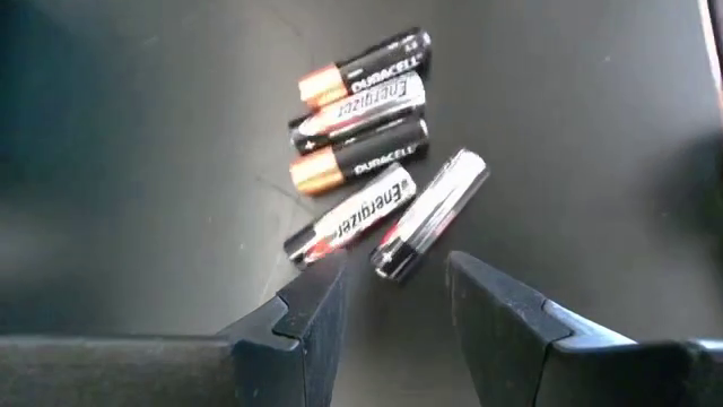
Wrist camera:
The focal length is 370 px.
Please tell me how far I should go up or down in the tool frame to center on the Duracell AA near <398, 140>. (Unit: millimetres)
It's 33 millimetres up in the gripper's frame.
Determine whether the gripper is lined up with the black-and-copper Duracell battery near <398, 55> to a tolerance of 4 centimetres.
No.
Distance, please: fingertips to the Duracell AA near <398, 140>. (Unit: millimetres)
The gap is 46 millimetres.
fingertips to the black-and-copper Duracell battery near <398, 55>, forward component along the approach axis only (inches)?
1.9 inches along the approach axis.
